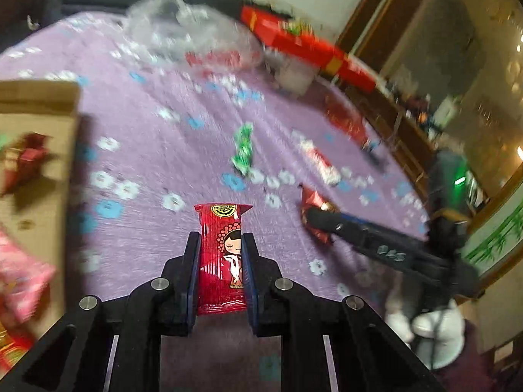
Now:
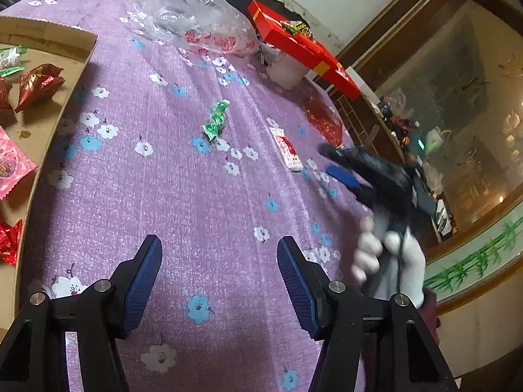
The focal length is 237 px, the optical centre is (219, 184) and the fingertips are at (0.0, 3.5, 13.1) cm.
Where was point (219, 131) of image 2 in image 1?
[250, 161]
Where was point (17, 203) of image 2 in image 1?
[42, 309]
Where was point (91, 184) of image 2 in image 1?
[121, 260]
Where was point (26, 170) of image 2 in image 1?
[40, 276]
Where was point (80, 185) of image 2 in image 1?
[109, 263]
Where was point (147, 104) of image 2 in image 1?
[164, 147]
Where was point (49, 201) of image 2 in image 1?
[79, 291]
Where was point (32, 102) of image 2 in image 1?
[22, 182]
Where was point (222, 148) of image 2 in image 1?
[257, 180]
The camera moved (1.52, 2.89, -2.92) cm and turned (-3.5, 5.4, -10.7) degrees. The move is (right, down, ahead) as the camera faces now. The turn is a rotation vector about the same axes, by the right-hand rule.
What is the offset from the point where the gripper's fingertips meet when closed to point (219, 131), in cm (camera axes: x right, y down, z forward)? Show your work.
Same point in image 1: (250, 161)
Lens distortion: small
Corrected for the turn = (250, 161) rotated by (3.5, -5.4, 10.7) degrees = (233, 151)
Disparity in y = 151 - 131 = 20 px
Pixels from centre = 151 - 184 = -33 px
Depth = (focal length * move down - pixels from centre * move ahead) / disparity = (237 * 2.89 - (-33) * (-2.92)) / 20 = (684.93 - 96.36) / 20 = 588.57 / 20 = 29.4 cm
Right of the camera ≈ 0.0 cm
Down from the camera ≈ -6.8 cm
From the fingertips = (right, down, depth) - fingertips = (0.0, -6.8, 29.4) - (0.0, 3.5, 13.1) = (0.0, -10.3, 16.3) cm
Between the fingers? no
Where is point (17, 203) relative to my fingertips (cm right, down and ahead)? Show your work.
Same point in image 1: (42, 309)
Lens distortion: too large to triangulate
Depth by eye ≈ 12.2 cm
Right of the camera ≈ -14.4 cm
Down from the camera ≈ 1.3 cm
From the fingertips = (right, down, depth) - fingertips = (-14.4, 1.3, 12.2) - (0.0, 3.5, 13.1) = (-14.4, -2.2, -0.9) cm
Between the fingers? no
